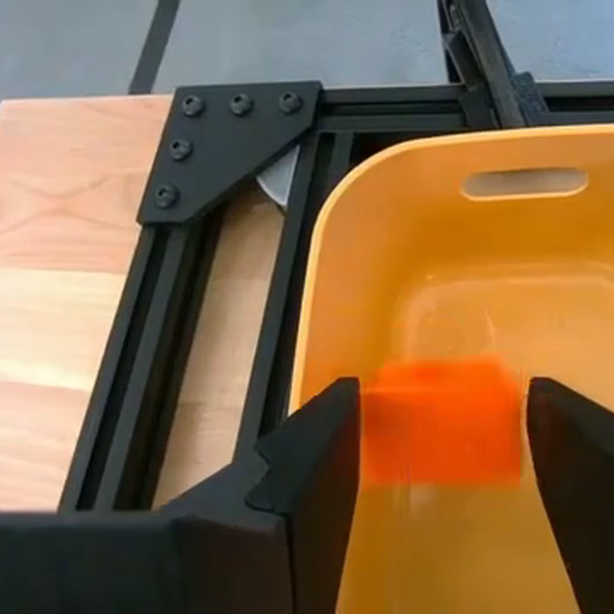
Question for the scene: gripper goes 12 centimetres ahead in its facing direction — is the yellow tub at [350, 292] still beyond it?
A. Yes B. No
B
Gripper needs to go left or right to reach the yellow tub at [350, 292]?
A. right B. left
B
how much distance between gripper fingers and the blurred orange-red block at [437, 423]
0.7 centimetres
